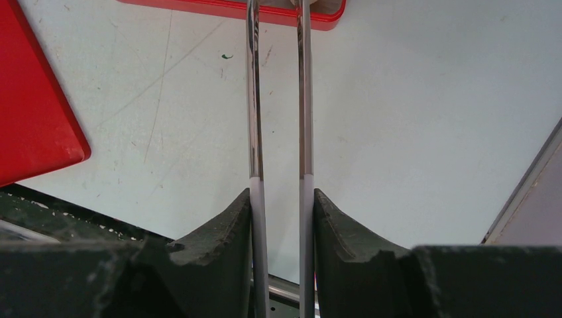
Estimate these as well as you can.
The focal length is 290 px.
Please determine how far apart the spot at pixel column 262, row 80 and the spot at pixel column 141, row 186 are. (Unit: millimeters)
About 210 millimeters, straight-line.
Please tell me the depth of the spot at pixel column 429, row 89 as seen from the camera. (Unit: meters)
The spot at pixel column 429, row 89 sits about 0.306 meters away.
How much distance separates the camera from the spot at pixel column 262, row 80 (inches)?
Its depth is about 12.6 inches.
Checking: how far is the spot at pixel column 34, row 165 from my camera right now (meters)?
Its depth is about 0.374 meters.
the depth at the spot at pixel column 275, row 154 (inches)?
The spot at pixel column 275, row 154 sits about 13.5 inches away.
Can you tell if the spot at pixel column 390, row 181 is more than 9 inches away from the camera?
yep
